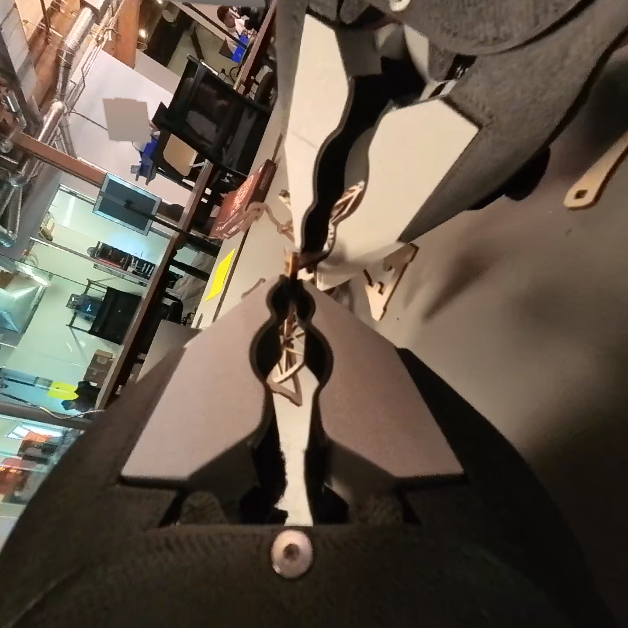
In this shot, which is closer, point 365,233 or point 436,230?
point 365,233

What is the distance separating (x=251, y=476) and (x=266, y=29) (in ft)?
11.36

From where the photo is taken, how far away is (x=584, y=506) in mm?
93

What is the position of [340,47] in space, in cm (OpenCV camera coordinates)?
(0.7, -7.7, 10.3)

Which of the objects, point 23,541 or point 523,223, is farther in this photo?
point 523,223

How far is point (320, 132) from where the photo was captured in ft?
0.39

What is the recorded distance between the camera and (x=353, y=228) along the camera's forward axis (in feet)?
0.42

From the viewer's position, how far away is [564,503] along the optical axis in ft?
0.32

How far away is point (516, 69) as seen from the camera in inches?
3.08

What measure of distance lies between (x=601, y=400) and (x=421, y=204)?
0.07 metres

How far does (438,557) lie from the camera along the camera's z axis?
0.05 metres

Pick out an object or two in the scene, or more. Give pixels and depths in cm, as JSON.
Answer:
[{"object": "long curved strip", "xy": [621, 147], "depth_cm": 11.7}]

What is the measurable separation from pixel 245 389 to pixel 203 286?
5.00 metres

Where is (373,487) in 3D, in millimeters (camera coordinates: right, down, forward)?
(11, 33, 67)

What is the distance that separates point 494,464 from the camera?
6.8 cm

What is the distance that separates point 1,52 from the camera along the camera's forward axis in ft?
10.61

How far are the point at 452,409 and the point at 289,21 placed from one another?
0.12 m

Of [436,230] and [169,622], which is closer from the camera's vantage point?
[169,622]
